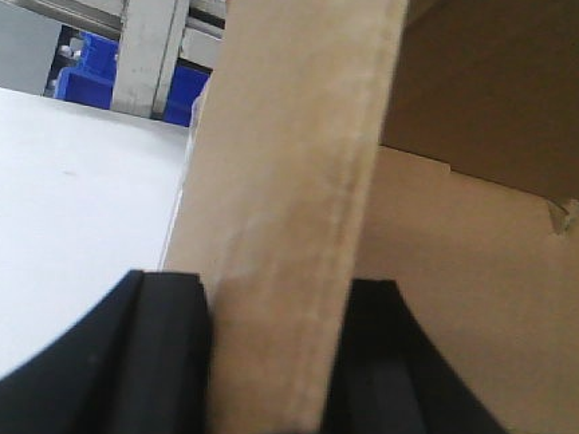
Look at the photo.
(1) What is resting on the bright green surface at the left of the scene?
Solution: The surface at the left is white, not green, and its visible part appears mostly clear.
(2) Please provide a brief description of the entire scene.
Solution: The view is dominated by brown, cardboard-like material, with a blurry piece rising close to the camera between two dark gripper fingers. A white surface lies to the left. Blue objects and a pale upright post are visible in the background.
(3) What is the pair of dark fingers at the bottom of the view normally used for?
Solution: Grasping and holding objects.
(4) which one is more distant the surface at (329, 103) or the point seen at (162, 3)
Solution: the point seen at (162, 3)
